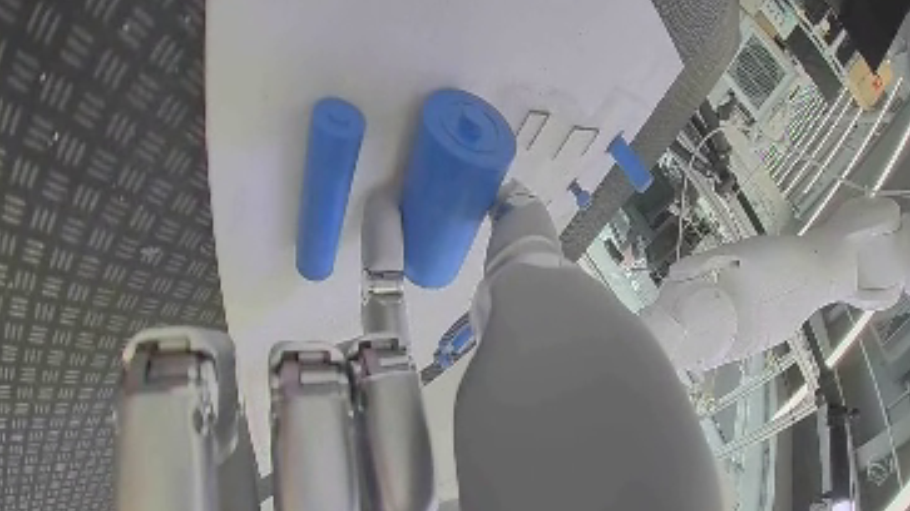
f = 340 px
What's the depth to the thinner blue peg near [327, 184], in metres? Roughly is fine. 0.08 m
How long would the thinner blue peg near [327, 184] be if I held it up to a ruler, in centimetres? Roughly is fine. 5 cm
